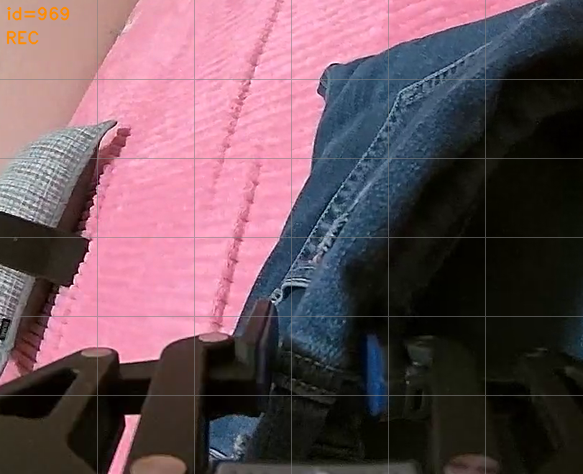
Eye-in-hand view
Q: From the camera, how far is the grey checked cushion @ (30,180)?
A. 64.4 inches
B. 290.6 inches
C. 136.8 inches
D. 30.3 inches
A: D
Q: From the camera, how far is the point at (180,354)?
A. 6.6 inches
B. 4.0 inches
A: B
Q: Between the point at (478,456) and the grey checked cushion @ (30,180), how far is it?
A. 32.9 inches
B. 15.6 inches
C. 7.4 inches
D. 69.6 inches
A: A
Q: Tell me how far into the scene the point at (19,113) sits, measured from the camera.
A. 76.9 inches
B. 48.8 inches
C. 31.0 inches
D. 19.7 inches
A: B
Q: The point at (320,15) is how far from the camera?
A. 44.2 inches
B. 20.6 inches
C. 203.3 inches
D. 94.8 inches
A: B
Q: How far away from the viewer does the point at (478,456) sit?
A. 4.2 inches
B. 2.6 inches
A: B
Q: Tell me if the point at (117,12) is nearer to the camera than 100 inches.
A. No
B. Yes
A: B
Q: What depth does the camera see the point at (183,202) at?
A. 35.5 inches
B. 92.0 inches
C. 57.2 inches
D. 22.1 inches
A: D
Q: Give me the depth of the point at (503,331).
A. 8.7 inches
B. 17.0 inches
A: A
